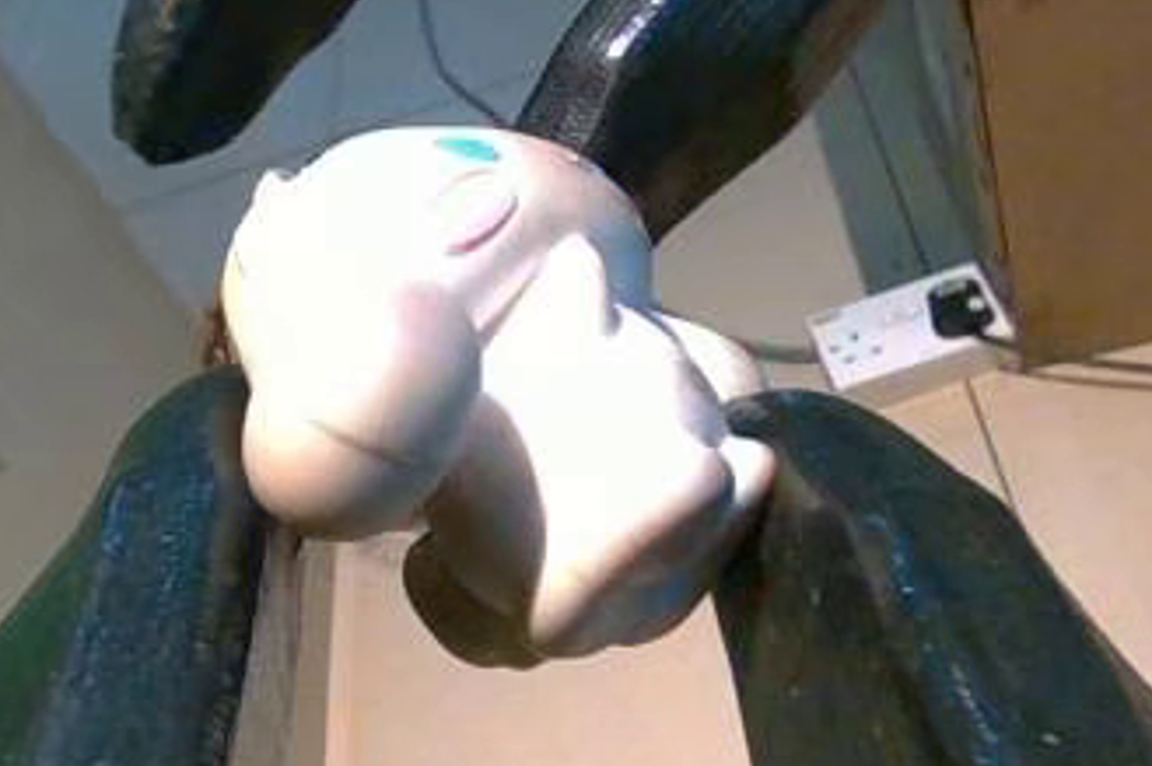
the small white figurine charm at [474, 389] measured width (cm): 3.7
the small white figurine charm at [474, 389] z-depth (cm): 8.3
